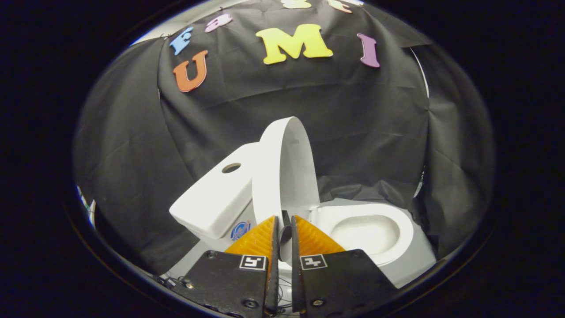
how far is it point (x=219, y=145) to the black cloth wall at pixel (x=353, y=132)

Approx. 0.926 metres

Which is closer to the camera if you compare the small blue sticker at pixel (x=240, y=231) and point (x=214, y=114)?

The small blue sticker at pixel (x=240, y=231)

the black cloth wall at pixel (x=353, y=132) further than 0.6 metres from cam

Yes

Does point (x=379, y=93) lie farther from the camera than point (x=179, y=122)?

No

